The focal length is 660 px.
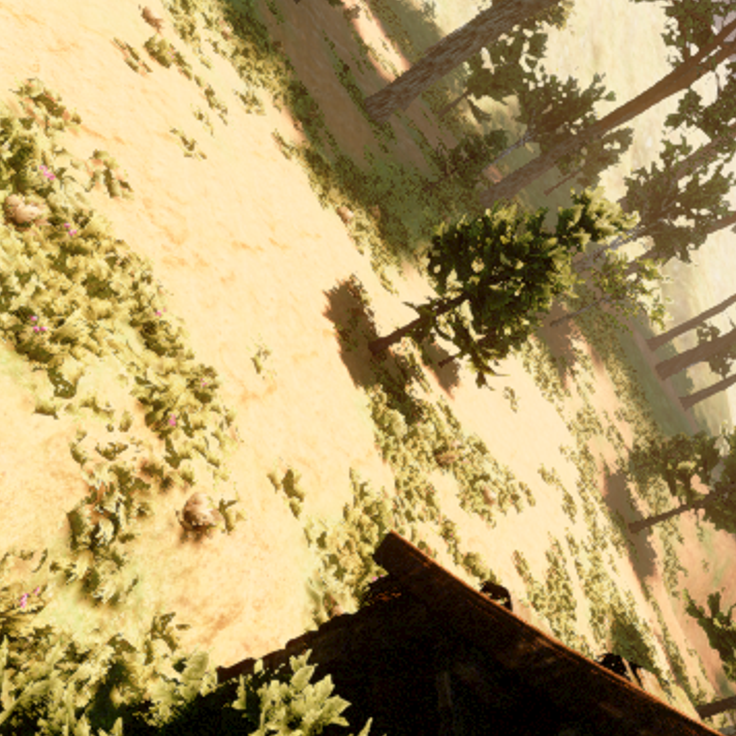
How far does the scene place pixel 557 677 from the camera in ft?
13.7

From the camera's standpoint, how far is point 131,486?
6.93m

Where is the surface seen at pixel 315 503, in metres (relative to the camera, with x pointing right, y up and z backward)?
(-0.74, -1.97, -10.16)

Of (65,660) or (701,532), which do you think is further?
(701,532)

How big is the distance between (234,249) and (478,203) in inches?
811

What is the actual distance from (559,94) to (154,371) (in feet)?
91.6

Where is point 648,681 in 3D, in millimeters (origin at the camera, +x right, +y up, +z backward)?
(1684, -1848, -4045)

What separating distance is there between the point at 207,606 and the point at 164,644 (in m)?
0.58

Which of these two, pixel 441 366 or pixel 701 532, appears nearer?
pixel 441 366

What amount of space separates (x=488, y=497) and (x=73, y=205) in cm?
1164

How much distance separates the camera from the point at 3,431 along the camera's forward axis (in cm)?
587

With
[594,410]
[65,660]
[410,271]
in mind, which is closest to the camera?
[65,660]

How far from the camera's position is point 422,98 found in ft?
103

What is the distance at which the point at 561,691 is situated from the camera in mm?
4101

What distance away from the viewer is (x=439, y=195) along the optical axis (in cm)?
2555

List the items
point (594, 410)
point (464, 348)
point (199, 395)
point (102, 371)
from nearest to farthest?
1. point (102, 371)
2. point (199, 395)
3. point (464, 348)
4. point (594, 410)

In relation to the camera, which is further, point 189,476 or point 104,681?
point 189,476

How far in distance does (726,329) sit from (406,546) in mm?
69745

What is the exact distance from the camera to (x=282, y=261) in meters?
13.0

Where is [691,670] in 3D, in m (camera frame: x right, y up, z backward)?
(13.19, -12.14, -27.31)

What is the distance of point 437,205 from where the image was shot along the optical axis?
24.8 meters

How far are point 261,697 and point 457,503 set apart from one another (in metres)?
11.6

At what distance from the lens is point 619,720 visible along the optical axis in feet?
12.4
